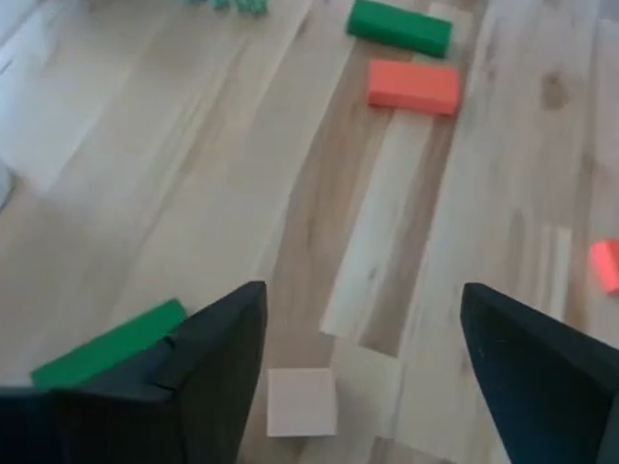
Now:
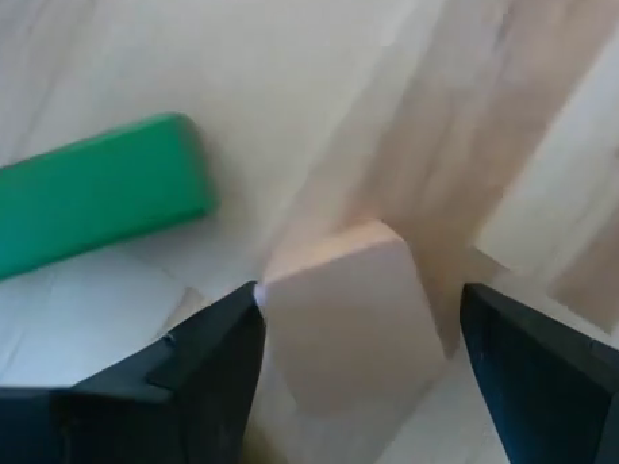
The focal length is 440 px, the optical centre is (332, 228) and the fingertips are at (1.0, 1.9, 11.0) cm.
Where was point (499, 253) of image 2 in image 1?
[332, 330]
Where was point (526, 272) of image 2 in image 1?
[347, 336]
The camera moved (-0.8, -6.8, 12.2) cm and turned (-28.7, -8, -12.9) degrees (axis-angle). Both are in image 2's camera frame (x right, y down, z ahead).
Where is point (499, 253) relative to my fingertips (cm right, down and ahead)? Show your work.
Match in image 1: (332, 330)
Lens distortion: small
With the camera's turn undone = (332, 330) rotated by (28.7, 8, 12.9) degrees = (397, 111)
Disparity in y = 111 - 253 = -142 px
Pixels from centre = 111 - 228 = -117 px
Depth = (focal length × move down - pixels from centre × move ahead) / disparity = (440 × (-6.8) - (-117) × 12.2) / (-142) = (-2992 - (-1427.4)) / (-142) = -1564.6 / (-142) = 11.0 cm
Right of the camera = (x - centre x) × depth / focal length = (499 - 332) × 11.0 / 440 = 4.2 cm
Down from the camera = (y - centre y) × depth / focal length = (253 - 228) × 11.0 / 440 = 0.6 cm
Offset = (right, down, depth) - fingertips = (4.2, 0.6, 11.0) - (1.0, 1.9, 11.0) = (3.2, -1.3, 0.0) cm
Is that point where the fingertips would close? maybe
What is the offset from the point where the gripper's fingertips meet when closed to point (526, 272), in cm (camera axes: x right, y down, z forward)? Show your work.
Match in image 1: (347, 336)
Lens distortion: small
With the camera's turn undone = (347, 336) rotated by (28.7, 8, 12.9) degrees = (411, 120)
Disparity in y = 120 - 272 = -152 px
Pixels from centre = 120 - 228 = -108 px
Depth = (focal length × move down - pixels from centre × move ahead) / disparity = (440 × (-6.8) - (-108) × 12.2) / (-152) = (-2992 - (-1317.6)) / (-152) = -1674.4 / (-152) = 11.0 cm
Right of the camera = (x - centre x) × depth / focal length = (526 - 332) × 11.0 / 440 = 4.8 cm
Down from the camera = (y - centre y) × depth / focal length = (272 - 228) × 11.0 / 440 = 1.1 cm
Offset = (right, down, depth) - fingertips = (4.8, 1.1, 11.0) - (1.0, 1.9, 11.0) = (3.8, -0.8, 0.0) cm
Is that point where the fingertips would close? maybe
